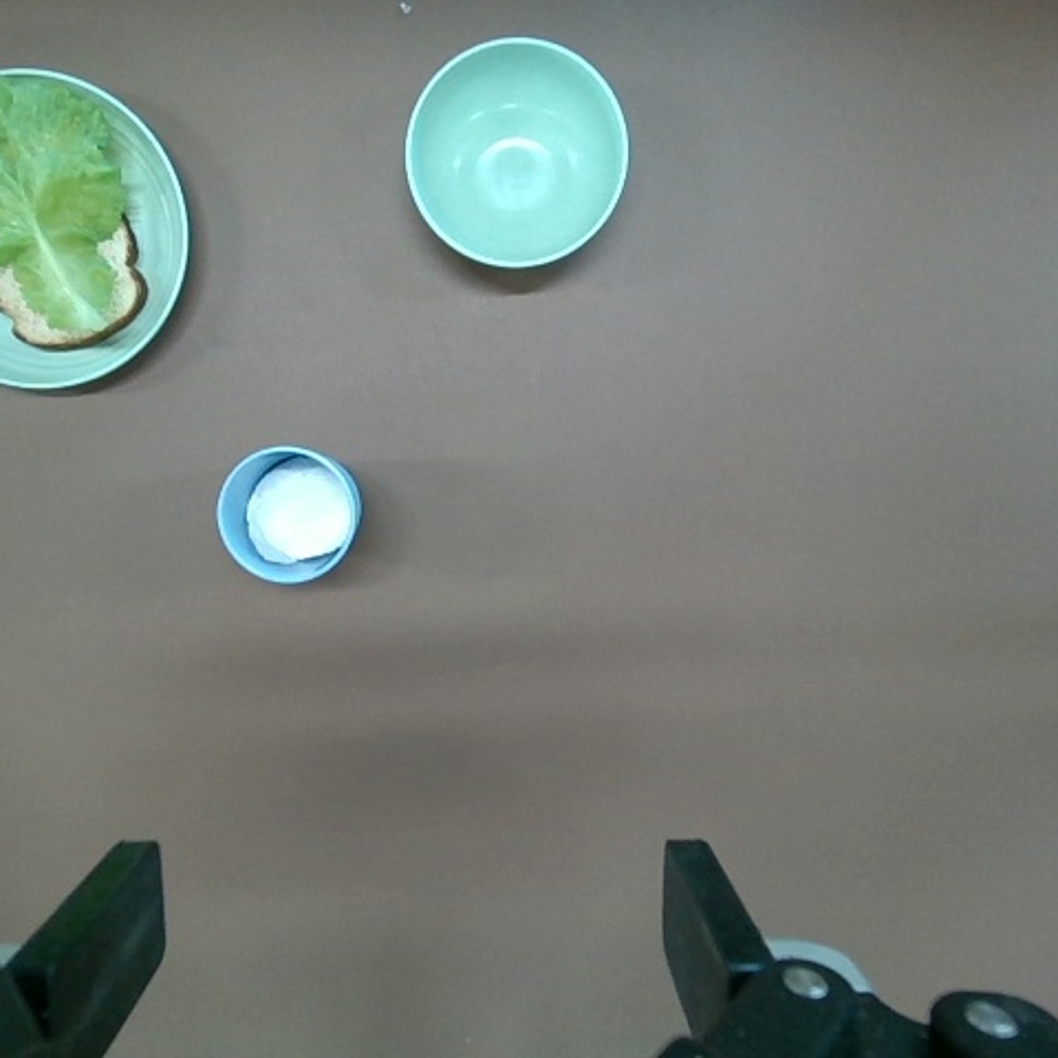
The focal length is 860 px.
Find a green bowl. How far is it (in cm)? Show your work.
Pixel: (514, 142)
Endpoints: (406, 153), (627, 153)
Size in the image = 627 − 406 = 221 px
True size ≈ 13.7 cm
Distance = focal length × true size / size in the image = 860 × 13.7 / 221 = 53.3 cm
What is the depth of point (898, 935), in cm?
62.9
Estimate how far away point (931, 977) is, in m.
0.633
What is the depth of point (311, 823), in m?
0.616
